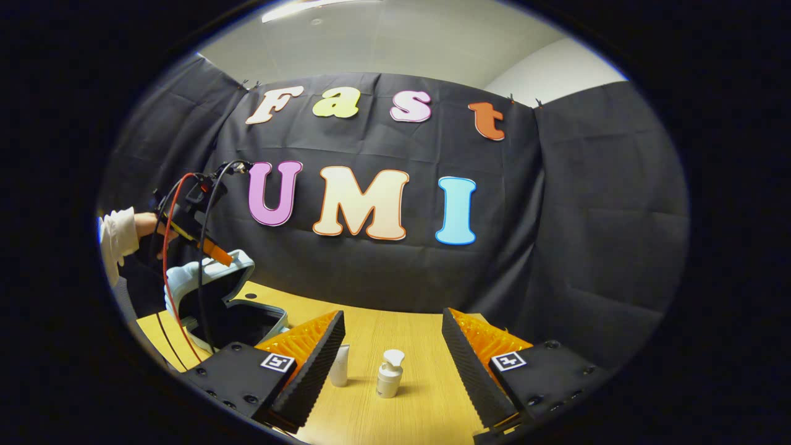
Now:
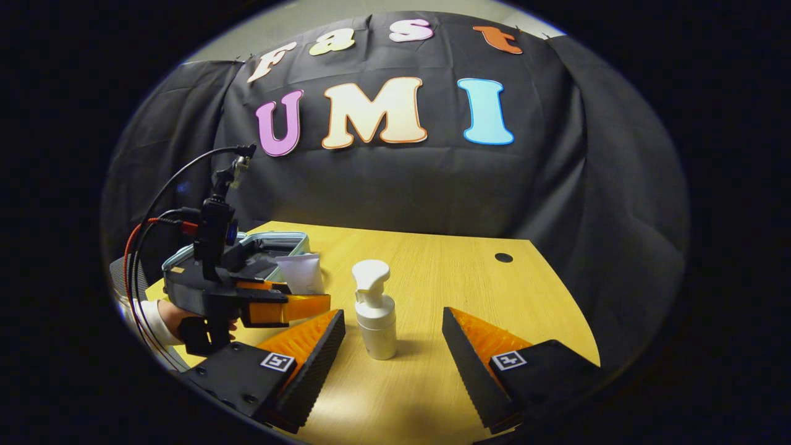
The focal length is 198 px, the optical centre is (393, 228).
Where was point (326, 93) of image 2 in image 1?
[322, 172]
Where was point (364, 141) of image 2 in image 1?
[351, 233]
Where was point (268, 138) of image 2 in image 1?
[258, 203]
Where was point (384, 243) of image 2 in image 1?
[364, 321]
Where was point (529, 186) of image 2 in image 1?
[484, 274]
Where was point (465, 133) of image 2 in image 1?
[437, 234]
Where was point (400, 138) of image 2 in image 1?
[383, 235]
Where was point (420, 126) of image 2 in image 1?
[401, 225]
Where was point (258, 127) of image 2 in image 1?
[248, 186]
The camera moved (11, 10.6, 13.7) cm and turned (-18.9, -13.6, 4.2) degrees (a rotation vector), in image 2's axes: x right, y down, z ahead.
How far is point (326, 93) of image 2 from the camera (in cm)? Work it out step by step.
In image 1: (322, 172)
Lens distortion: too large to triangulate
Depth ~ 56.0 cm
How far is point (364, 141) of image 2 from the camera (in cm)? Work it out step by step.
In image 1: (351, 233)
Lens distortion: too large to triangulate
Depth ~ 62.2 cm
